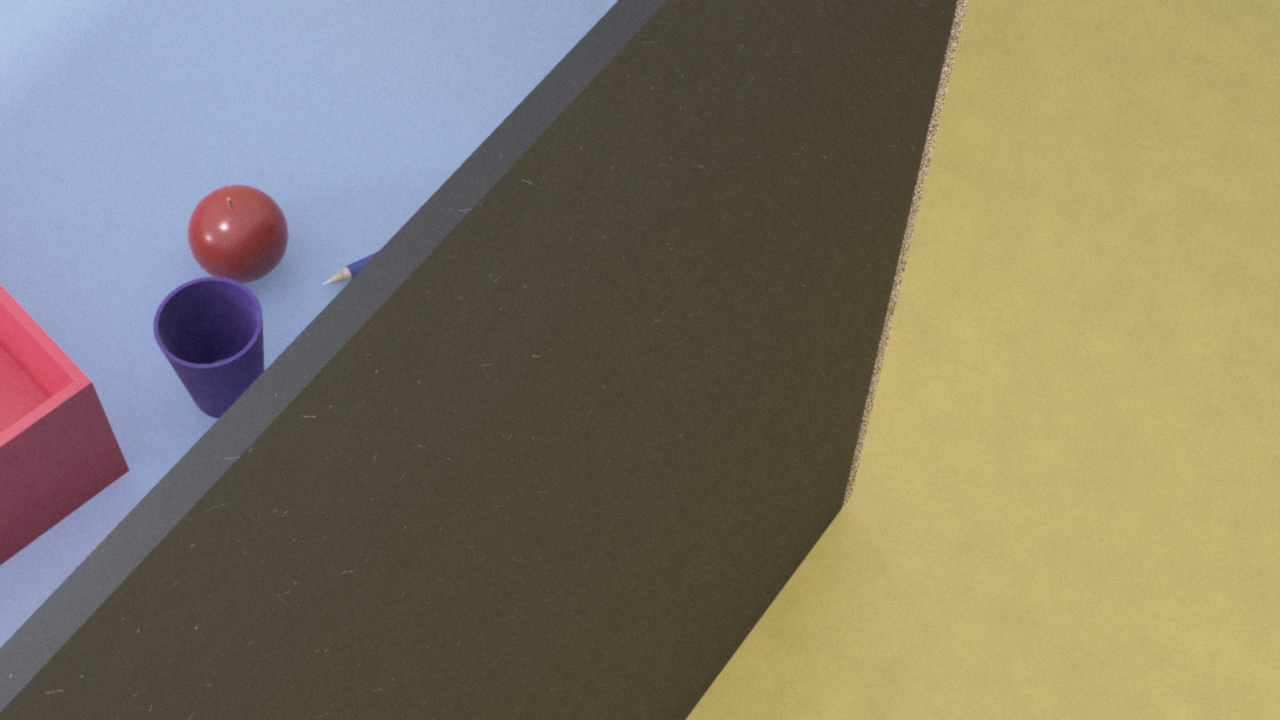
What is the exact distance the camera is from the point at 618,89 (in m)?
1.013

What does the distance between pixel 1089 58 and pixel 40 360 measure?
1.595m

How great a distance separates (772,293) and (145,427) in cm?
46.1

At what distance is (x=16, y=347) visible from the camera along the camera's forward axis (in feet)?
4.502

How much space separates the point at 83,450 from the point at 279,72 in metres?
0.385

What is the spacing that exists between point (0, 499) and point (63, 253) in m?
0.249

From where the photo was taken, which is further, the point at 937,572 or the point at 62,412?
the point at 937,572

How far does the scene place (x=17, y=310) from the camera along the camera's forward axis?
1.303 meters

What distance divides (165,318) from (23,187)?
232 millimetres

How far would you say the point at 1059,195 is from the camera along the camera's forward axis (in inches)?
95.32

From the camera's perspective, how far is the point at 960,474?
7.278 ft

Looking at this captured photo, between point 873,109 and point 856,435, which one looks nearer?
point 873,109

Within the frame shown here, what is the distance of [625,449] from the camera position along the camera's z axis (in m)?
1.361

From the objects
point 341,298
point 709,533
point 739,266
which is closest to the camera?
point 341,298

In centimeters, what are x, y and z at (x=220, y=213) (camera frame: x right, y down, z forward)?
(-29.7, -10.4, 141.3)

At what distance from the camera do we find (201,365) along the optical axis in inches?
52.01

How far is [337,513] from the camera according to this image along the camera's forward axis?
992 mm

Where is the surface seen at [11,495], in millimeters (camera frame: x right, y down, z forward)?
(-408, 88, 1294)

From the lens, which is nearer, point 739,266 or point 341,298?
point 341,298

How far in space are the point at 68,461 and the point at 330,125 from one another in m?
0.360

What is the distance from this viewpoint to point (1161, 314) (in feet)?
7.657

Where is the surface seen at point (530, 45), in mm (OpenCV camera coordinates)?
(-87, -250, 1583)

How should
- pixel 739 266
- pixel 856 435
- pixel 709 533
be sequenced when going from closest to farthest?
pixel 739 266
pixel 709 533
pixel 856 435
